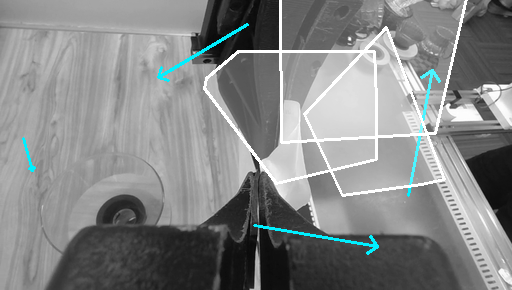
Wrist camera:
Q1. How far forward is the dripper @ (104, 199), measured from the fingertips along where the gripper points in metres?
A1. roughly 0.078 m

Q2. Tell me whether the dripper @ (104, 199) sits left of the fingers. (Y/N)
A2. Y

